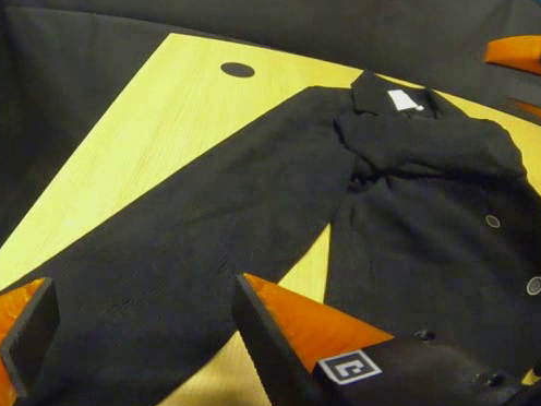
- the dark garment seen at (x=432, y=217) camera distance: 28 centimeters
- closer one (pixel (x=292, y=295), the wooden table seen at (x=148, y=130)): Pixel (x=292, y=295)
- pixel (x=154, y=346)/pixel (x=57, y=228) farther from lens: Pixel (x=57, y=228)
